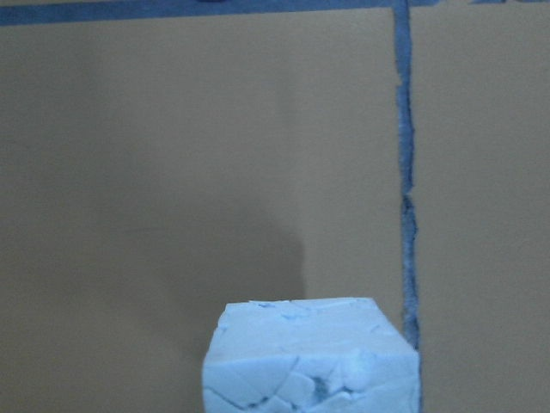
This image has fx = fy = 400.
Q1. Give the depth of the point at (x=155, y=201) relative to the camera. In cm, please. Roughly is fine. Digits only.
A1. 21

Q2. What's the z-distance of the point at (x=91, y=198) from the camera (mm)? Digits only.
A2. 211

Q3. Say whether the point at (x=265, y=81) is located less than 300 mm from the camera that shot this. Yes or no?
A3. yes

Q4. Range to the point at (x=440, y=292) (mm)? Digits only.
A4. 221

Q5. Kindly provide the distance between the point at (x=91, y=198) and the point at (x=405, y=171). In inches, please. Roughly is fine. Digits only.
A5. 7

